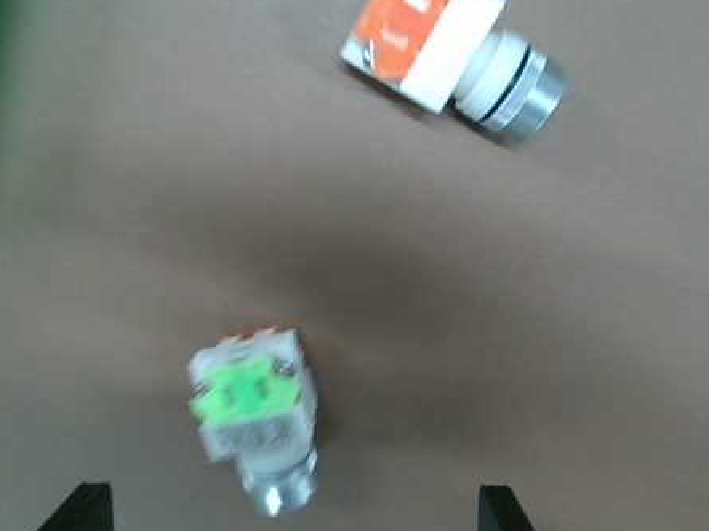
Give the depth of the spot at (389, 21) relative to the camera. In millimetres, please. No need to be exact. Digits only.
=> 175
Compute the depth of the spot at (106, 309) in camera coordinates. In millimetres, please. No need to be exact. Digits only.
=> 224
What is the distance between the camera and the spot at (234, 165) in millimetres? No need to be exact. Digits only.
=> 209
